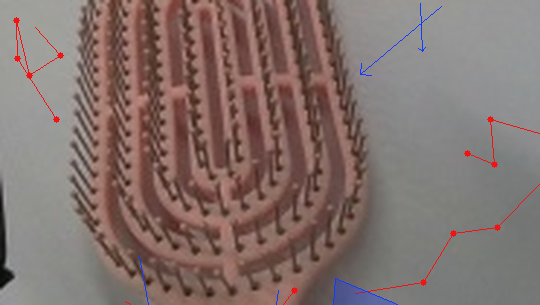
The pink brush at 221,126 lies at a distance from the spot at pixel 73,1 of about 0.074 meters.
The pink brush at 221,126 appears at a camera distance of 0.164 meters.
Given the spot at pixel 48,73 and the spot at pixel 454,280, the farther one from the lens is the spot at pixel 48,73.
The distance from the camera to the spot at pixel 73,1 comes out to 0.197 meters.
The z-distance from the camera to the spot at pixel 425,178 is 0.164 meters.
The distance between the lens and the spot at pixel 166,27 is 0.178 meters.
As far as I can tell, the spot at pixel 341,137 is 0.163 meters from the camera.
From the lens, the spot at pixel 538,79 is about 0.175 meters away.
